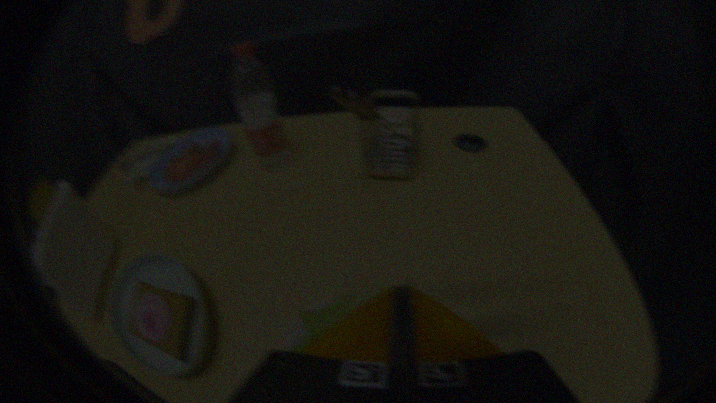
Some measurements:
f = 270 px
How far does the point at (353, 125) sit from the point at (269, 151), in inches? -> About 7.9 inches
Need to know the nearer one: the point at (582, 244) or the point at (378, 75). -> The point at (582, 244)
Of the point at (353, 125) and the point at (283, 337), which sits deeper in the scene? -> The point at (353, 125)
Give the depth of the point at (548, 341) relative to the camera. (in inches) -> About 6.8 inches
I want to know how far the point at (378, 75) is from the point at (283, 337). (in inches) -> About 25.6 inches
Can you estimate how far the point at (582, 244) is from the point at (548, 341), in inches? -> About 6.2 inches
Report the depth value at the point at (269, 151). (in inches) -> About 16.4 inches
